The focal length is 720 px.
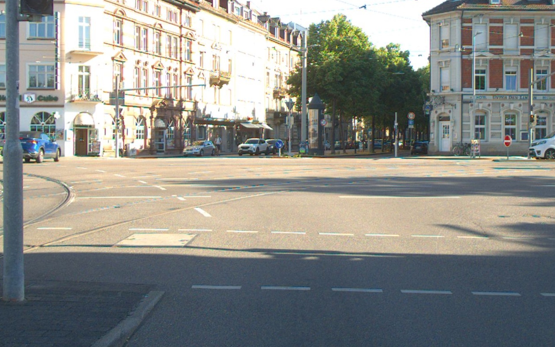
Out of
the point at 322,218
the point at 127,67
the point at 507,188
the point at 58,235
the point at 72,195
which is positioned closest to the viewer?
the point at 58,235

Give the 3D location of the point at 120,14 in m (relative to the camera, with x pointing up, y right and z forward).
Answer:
(13.02, -13.44, 61.71)

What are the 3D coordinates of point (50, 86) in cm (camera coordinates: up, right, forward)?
(669, -1822, 5830)

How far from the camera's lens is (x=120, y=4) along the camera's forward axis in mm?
61705

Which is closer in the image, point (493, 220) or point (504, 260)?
point (504, 260)

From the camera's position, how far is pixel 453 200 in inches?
632

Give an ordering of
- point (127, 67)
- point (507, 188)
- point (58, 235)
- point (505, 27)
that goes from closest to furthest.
1. point (58, 235)
2. point (507, 188)
3. point (505, 27)
4. point (127, 67)

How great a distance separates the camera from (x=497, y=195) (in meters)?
17.5

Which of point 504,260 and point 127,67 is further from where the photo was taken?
point 127,67

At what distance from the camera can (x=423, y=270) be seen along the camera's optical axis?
26.5ft

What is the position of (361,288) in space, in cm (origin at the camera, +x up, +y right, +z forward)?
(-107, 82, 702)

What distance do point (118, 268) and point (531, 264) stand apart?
4.79 metres

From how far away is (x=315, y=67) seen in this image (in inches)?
2654

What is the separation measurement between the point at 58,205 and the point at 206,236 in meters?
5.59

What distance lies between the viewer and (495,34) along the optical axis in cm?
5671

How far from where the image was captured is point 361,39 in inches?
2717

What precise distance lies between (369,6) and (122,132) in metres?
43.1

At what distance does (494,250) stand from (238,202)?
686 centimetres

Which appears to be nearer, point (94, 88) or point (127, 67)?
point (94, 88)

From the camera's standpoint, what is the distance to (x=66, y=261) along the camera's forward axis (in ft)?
26.6

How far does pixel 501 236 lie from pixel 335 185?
962 cm

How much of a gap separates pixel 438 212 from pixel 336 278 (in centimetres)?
677

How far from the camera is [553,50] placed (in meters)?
56.7
